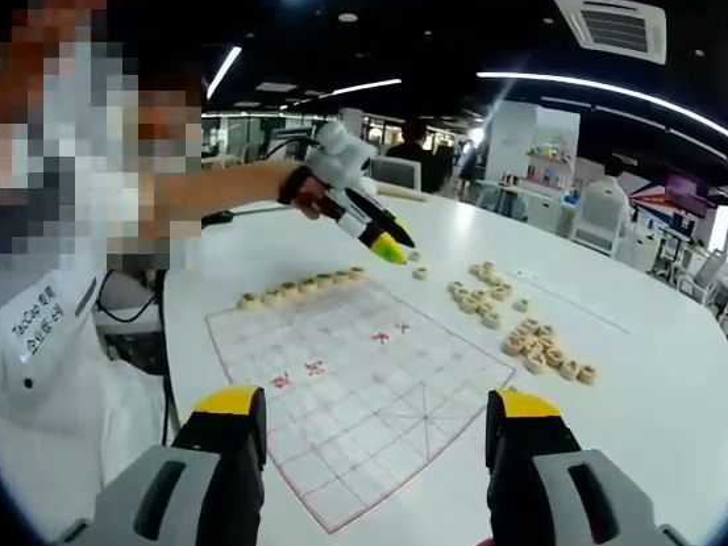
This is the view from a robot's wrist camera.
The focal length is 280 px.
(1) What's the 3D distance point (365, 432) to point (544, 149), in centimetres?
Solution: Approximately 430.5 centimetres
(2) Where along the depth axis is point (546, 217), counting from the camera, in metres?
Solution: Approximately 2.645 metres
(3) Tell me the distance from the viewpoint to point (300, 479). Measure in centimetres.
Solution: Approximately 15.4 centimetres
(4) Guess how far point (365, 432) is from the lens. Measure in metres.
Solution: Approximately 0.199 metres
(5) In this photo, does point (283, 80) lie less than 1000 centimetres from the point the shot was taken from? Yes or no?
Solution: Yes
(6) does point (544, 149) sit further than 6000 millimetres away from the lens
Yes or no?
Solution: No
